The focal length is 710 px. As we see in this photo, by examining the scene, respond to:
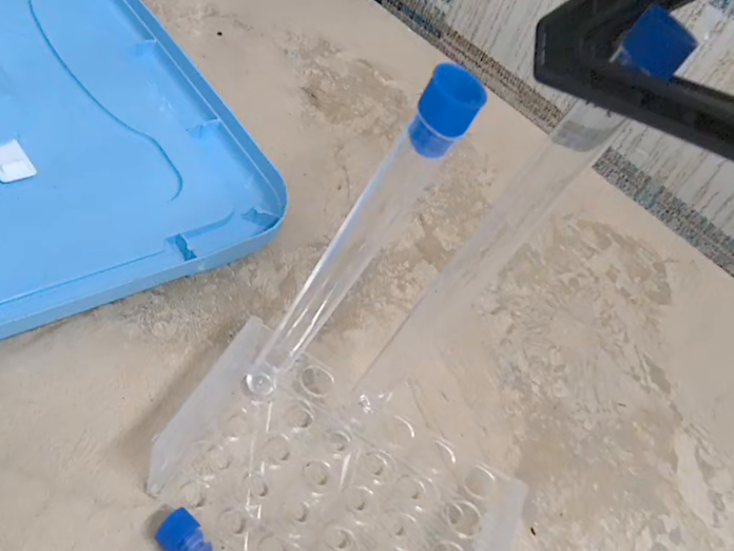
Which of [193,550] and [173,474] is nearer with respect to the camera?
[193,550]

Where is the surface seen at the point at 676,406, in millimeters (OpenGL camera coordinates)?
(169, -70, -402)

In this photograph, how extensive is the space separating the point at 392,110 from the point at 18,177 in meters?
0.25

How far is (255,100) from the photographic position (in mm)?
462

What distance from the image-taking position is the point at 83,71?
41.5 centimetres

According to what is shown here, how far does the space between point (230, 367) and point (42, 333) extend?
83 millimetres

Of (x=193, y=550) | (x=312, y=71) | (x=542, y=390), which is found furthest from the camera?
(x=312, y=71)

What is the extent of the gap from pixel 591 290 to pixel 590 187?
0.10 metres

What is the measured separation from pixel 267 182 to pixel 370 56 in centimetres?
18.2

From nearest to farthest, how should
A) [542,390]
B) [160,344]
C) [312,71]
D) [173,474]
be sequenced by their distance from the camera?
[173,474]
[160,344]
[542,390]
[312,71]

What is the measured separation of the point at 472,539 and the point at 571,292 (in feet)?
0.62

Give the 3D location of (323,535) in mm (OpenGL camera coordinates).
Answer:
(-19, -100, -280)

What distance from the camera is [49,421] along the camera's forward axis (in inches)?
10.78

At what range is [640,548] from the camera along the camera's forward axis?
0.33m

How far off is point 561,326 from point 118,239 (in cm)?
24.6

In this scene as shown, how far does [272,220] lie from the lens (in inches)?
15.14

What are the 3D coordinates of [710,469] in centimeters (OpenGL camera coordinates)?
(17.8, -9.7, -38.0)

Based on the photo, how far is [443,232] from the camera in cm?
43.7

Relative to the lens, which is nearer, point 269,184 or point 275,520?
point 275,520

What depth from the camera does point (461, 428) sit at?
34.3cm

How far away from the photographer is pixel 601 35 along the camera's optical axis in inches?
7.73

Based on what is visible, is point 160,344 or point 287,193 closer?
point 160,344

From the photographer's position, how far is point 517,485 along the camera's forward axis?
29.1cm
